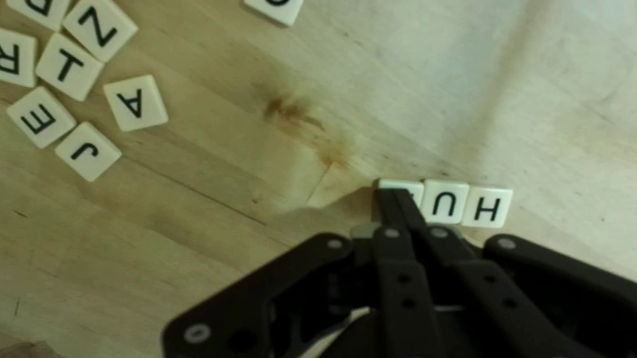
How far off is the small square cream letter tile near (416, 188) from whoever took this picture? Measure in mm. About 169 millimetres
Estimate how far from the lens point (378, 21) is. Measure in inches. About 5.8 inches
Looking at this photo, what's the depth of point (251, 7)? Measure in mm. About 144 millimetres
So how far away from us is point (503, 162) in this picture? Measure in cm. About 16.9 centimetres
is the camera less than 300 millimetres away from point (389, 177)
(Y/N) Y
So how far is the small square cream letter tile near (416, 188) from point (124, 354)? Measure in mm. About 171 millimetres
